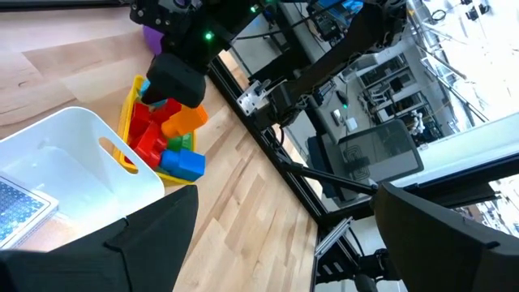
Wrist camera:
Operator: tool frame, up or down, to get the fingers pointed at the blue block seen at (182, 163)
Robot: For pointing at the blue block seen at (182, 163), the required vertical shift in the tool frame is down.
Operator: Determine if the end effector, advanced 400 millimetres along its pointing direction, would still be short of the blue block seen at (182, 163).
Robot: No.
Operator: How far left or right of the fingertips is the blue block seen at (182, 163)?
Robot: Taken left-right from the claw, the blue block seen at (182, 163) is located 4.6 inches to the left.
